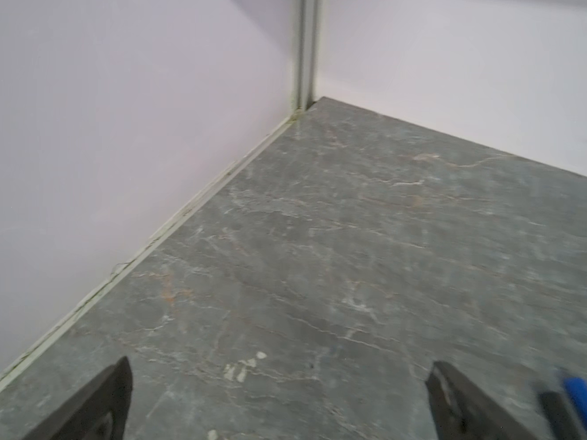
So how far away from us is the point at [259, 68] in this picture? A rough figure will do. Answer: Depth: 42 centimeters.
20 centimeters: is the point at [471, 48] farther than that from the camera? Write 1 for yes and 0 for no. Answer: 1
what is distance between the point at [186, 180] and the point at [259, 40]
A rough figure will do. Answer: They're about 21 centimeters apart.
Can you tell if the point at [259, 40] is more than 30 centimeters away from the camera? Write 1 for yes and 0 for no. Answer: 1
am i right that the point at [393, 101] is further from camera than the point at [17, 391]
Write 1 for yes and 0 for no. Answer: 1
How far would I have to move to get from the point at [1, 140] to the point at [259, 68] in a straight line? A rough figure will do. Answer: Straight line: 31 centimeters.
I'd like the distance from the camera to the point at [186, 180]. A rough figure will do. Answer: Around 37 centimeters.
